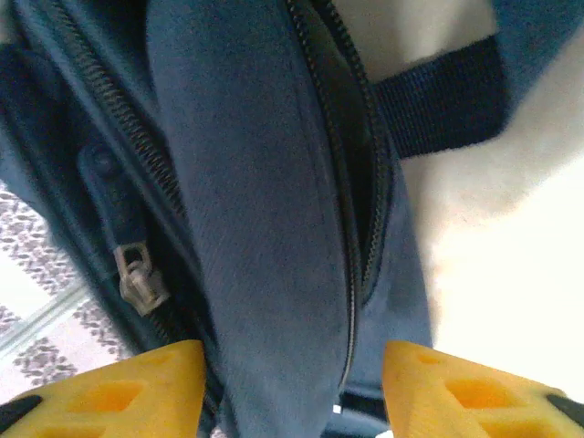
the dark zip track at [376, 227] left/right of gripper: Right
the dark zip track at [376, 227] range from camera: 9.5 cm
Up/down (gripper camera) from the gripper axis to the dark zip track at [376, 227]: Up
